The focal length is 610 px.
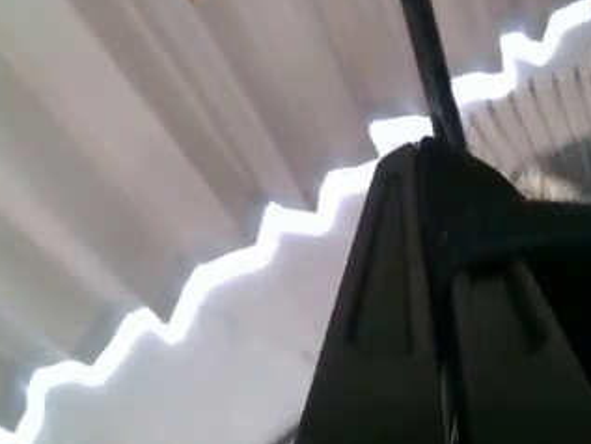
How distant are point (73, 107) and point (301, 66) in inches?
18.21

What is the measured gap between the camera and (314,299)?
1.333 m

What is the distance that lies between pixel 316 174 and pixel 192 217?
316 millimetres

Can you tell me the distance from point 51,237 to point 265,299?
457 millimetres

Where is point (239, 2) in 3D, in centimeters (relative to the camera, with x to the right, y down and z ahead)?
(-10.4, -42.2, 116.2)

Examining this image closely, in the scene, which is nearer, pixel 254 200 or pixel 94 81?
pixel 94 81

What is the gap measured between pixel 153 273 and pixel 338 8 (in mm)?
737

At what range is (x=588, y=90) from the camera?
0.848 m

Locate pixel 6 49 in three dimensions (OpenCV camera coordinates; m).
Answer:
(-0.477, -0.290, 1.055)

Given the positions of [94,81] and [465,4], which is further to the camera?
[465,4]

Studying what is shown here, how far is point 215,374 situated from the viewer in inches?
51.43

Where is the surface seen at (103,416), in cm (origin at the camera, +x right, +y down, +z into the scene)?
(-39.0, 40.1, 134.0)

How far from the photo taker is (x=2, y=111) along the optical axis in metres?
1.114

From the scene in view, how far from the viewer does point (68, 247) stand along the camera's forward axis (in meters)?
1.329

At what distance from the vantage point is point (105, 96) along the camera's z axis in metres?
1.181

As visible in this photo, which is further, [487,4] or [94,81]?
[487,4]

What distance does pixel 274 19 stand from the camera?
1220 millimetres

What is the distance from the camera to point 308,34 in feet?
4.181

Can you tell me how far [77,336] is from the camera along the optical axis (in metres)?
1.463

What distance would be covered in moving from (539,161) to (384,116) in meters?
0.639

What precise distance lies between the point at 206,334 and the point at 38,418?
39.2 cm
